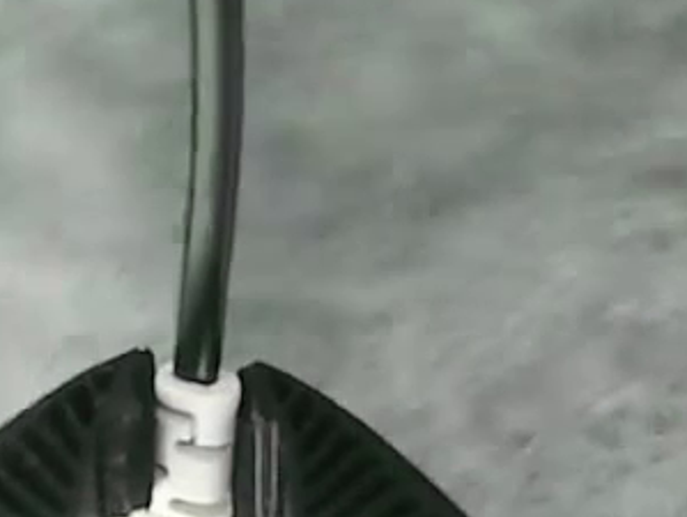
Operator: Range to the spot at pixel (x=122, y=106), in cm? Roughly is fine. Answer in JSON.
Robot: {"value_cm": 12}
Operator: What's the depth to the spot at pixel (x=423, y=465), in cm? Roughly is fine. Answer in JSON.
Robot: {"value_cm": 16}
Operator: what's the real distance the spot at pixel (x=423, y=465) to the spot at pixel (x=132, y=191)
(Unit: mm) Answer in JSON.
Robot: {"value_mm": 62}
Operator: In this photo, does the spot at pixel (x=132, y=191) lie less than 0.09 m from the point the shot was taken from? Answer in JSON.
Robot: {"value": false}
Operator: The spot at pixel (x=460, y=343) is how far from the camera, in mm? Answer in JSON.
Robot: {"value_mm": 147}
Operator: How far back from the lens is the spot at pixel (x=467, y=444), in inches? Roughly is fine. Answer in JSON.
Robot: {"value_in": 6}
